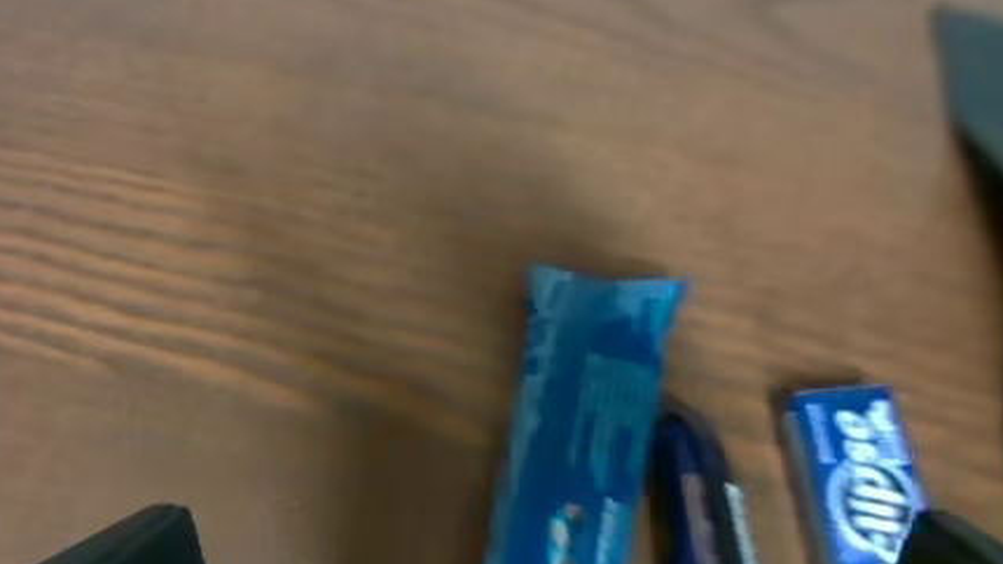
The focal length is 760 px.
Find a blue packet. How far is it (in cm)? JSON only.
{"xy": [597, 319], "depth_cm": 25.2}
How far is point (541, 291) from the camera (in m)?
0.269
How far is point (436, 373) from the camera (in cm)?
27.3
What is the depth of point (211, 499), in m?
0.243
